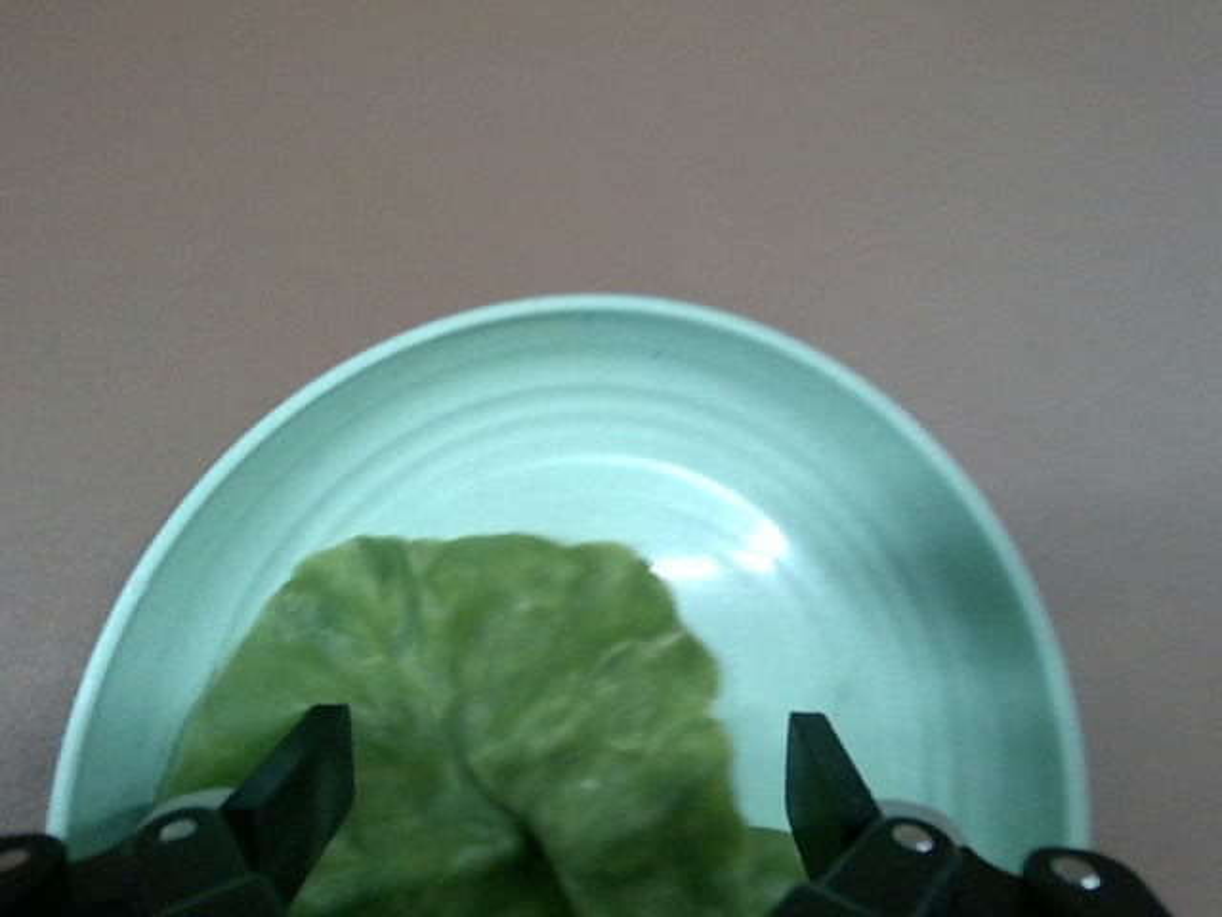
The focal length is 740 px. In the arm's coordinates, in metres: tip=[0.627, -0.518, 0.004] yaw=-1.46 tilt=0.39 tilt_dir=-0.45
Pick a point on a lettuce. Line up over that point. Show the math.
Lettuce: at (541, 749)
Spot straight below the gripper: (570, 746)
Offset right in the picture ≈ -0.008 m
Offset up in the picture ≈ 0.001 m
Picture right, in the arm's axes = (cos(yaw), sin(yaw)) = (cos(-1.46), sin(-1.46)) = (0.111, -0.994)
Picture up, in the arm's axes = (-sin(yaw), cos(yaw)) = (0.994, 0.111)
Move = offset right × picture right + offset up × picture up = -0.008 × (0.111, -0.994) + 0.001 × (0.994, 0.111) = (0.000, 0.008) m
New position = tip + move = (0.627, -0.518) + (0.000, 0.008) = (0.627, -0.510) m
Length of the move = √(0.000² + 0.008²) = 0.008 m
Lined up before the move (within 0.02 m)? 0.008 < 0.02, so yes
